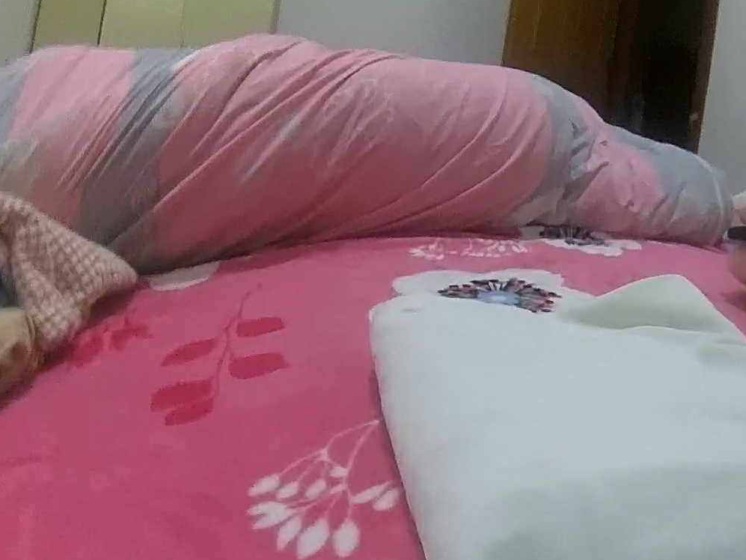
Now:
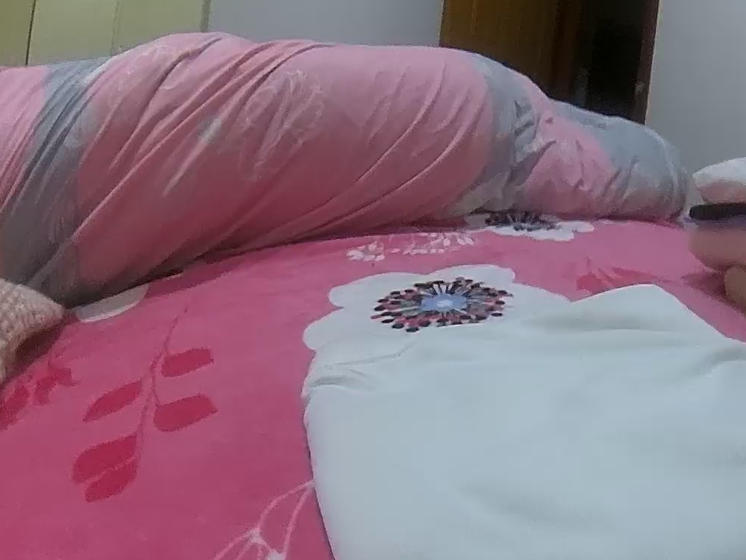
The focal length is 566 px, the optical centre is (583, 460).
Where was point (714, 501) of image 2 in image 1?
[716, 438]
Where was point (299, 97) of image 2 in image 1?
[373, 103]
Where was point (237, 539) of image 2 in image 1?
[306, 456]
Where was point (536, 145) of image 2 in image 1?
[590, 165]
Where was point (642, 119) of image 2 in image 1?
[694, 147]
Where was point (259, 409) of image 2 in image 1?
[328, 367]
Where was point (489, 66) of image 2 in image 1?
[549, 87]
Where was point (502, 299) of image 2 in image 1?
[551, 299]
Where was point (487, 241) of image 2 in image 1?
[540, 250]
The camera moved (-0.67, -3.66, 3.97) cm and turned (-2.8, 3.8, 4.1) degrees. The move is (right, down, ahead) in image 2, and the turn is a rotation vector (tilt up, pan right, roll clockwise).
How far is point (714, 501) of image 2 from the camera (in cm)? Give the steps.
Match in image 1: (716, 438)
Lens distortion: small
Without the rotation = (716, 438) rotated by (2.8, -3.8, -4.1) degrees = (674, 403)
Shift in y = 403 − 501 = -98 px
Pixels from centre = 403 − 460 = -57 px
Depth = (focal length × move down − pixels from centre × move ahead) / shift = (566 × (-3.66) − (-57) × 3.97) / (-98) = (-2071.56 − (-226.29)) / (-98) = -1845.27 / (-98) = 18.8 cm
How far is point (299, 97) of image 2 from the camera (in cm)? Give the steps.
Match in image 1: (373, 103)
Lens distortion: too large to triangulate
Estimated depth ≈ 47.2 cm
